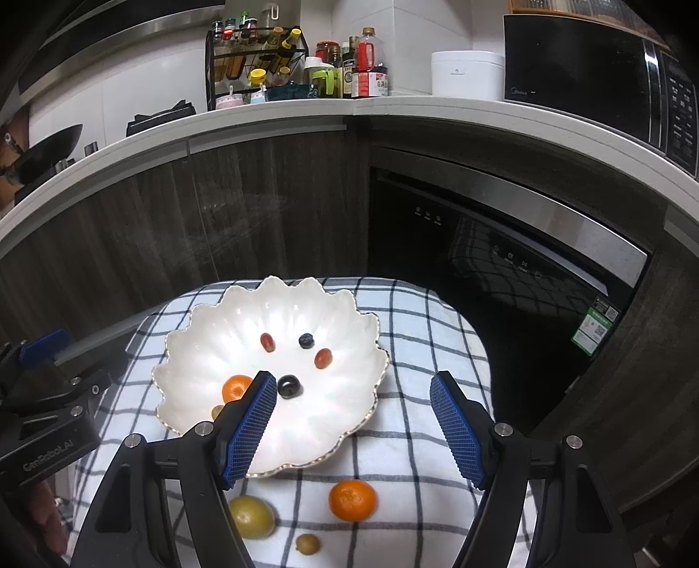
Operator: How far from the camera would you say the spot at (428, 169) is (centimetres)?
Robot: roughly 44 cm
Operator: Can you tell how far the spot at (278, 286) is from the camera (centimetres)?
Robot: roughly 39 cm
Operator: distance camera the spot at (309, 251)
[centimetres]
Robot: roughly 68 cm
Operator: What distance separates the spot at (197, 151) from the camera (centimetres)?
Robot: roughly 40 cm
